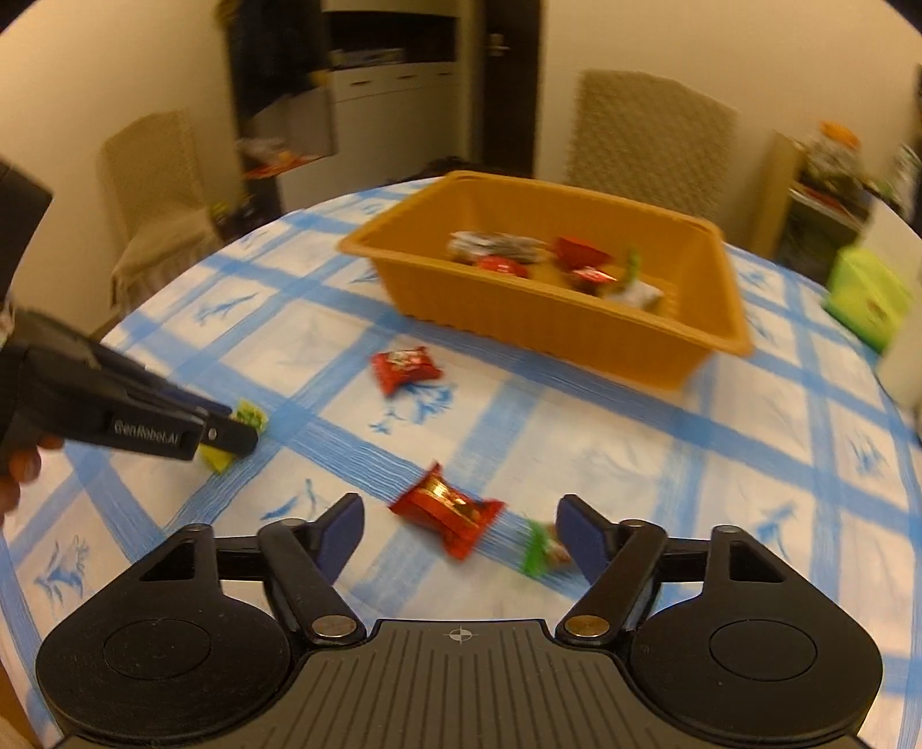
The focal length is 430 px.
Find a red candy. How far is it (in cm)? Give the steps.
Location: (395, 367)
Endpoints: (376, 377), (430, 357)
Span in pixels = √((430 - 376)² + (377 - 357)²) = 58 px
True span ≈ 3.6 cm
Distance = focal length · true span / span in pixels = 430 · 3.6 / 58 = 26.7 cm
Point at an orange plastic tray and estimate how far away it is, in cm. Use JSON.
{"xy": [657, 347], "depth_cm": 24.0}
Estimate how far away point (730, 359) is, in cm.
29.8
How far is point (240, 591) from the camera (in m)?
0.156
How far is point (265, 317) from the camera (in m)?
0.329
